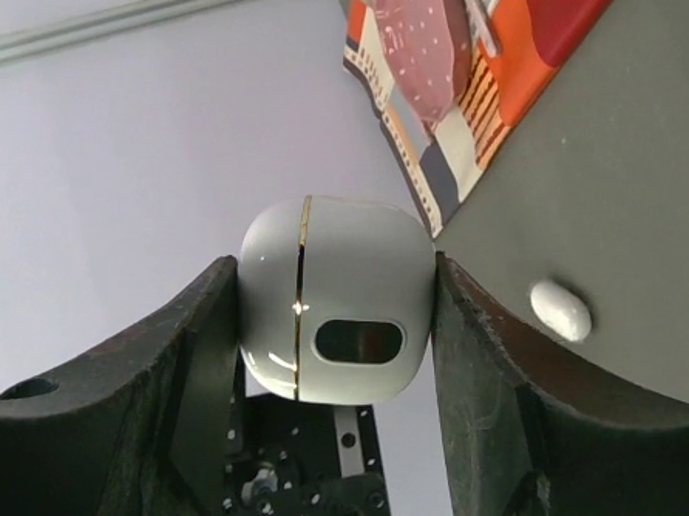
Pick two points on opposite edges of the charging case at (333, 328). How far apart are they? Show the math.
Physical span ≈ 4.7 cm
Opposite edges: (329, 402), (340, 200)
Span in pixels = √((340 − 329)² + (402 − 200)²) = 202 px
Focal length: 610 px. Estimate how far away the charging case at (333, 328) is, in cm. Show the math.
Distance = focal length × physical span ÷ span in pixels = 610 × 4.7 ÷ 202 = 14.2 cm
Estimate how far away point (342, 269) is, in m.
0.132
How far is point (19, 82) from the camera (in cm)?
86.6
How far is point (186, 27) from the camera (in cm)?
91.9
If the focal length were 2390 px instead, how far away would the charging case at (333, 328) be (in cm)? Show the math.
Distance = focal length × physical span ÷ span in pixels = 2390 × 4.7 ÷ 202 = 55.6 cm
